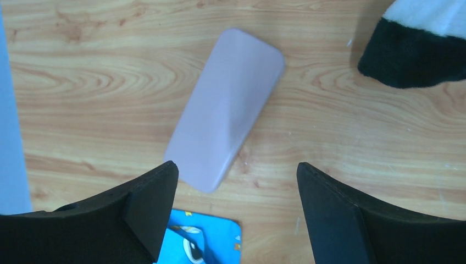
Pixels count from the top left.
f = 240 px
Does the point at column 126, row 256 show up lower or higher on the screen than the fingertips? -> lower
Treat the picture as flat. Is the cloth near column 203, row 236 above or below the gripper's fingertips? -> below
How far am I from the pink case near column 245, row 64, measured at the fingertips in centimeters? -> 11.0
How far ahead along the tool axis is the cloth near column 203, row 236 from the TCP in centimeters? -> 0.8
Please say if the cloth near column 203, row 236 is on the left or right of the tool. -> left
